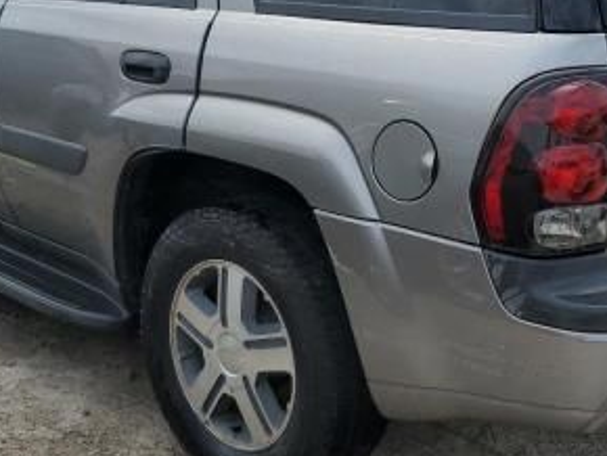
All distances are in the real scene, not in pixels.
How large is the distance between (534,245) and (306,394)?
75cm

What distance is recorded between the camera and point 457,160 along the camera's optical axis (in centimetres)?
223

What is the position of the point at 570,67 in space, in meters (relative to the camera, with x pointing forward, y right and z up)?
(2.16, 0.55, 0.33)

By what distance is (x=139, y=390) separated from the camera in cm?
364

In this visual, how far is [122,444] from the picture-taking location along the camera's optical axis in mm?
3288

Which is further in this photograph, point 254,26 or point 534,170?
point 254,26

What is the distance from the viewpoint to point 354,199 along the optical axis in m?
2.41

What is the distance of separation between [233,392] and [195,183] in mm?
586

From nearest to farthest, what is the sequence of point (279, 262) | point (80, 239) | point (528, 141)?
point (528, 141) < point (279, 262) < point (80, 239)

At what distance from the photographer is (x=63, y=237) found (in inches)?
134

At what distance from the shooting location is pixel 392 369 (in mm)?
2491

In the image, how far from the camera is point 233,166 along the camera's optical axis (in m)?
2.79

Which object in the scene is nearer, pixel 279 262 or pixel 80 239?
pixel 279 262

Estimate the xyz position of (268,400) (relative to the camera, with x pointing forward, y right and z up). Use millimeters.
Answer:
(2848, -91, -455)

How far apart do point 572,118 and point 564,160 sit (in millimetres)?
87

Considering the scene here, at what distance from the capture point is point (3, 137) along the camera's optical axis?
3.46 meters

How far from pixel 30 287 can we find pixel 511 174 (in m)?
1.86

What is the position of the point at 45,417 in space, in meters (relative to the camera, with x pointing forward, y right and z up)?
(3.44, -0.82, -0.60)

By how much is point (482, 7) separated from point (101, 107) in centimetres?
122

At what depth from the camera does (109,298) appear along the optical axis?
10.8ft

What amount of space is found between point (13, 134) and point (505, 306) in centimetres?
183

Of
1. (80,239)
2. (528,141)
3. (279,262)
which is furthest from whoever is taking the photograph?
(80,239)

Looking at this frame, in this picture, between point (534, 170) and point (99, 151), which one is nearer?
point (534, 170)
